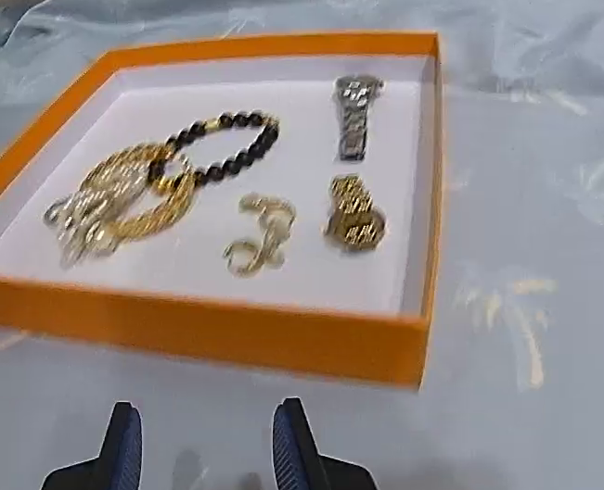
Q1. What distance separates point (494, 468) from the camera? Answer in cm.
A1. 14.7 centimetres.

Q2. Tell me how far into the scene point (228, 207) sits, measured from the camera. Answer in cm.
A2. 25.0 centimetres.

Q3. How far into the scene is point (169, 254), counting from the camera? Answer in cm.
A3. 23.2 centimetres.

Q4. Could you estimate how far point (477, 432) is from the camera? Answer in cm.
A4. 15.7 centimetres.

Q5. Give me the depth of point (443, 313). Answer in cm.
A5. 19.3 centimetres.

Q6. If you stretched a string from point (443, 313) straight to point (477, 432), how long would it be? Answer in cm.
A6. 4.7 centimetres.

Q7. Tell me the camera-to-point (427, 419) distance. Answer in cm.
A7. 16.2 centimetres.

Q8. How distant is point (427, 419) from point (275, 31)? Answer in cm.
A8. 27.7 centimetres.

